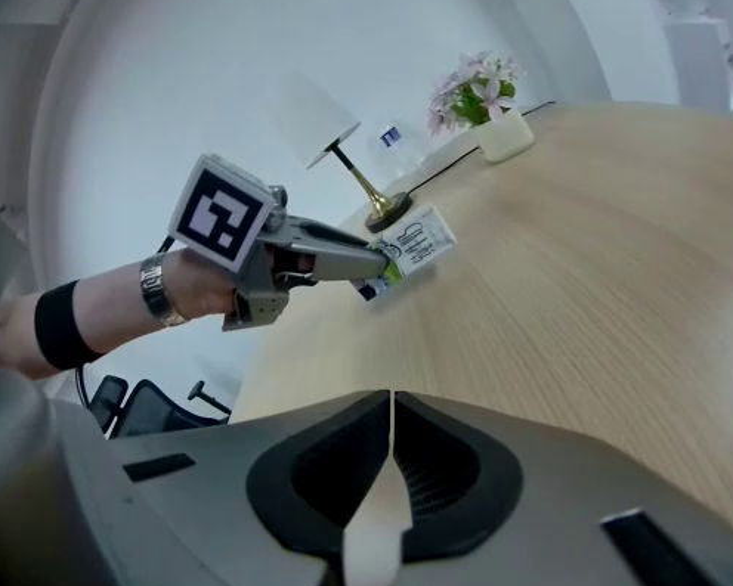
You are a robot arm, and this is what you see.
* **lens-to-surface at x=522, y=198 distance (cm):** 22.8
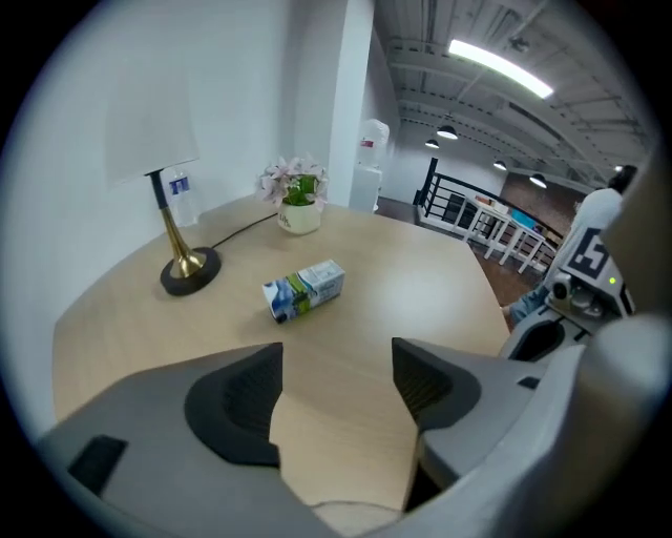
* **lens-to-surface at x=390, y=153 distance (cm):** 401.1
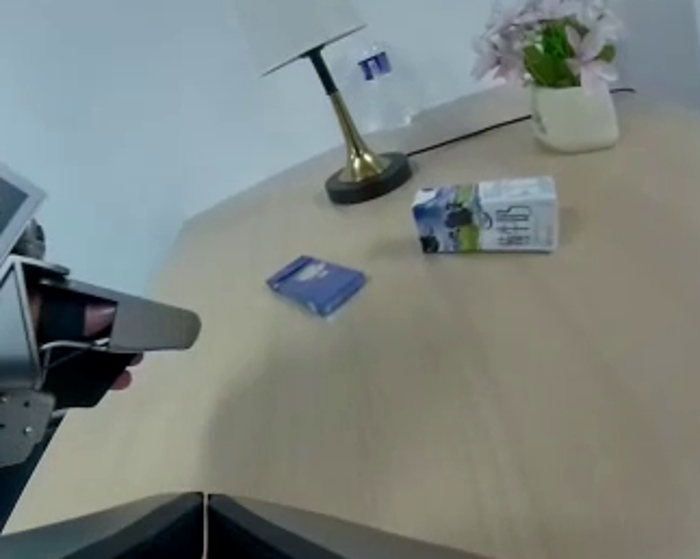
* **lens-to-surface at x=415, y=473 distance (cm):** 16.8
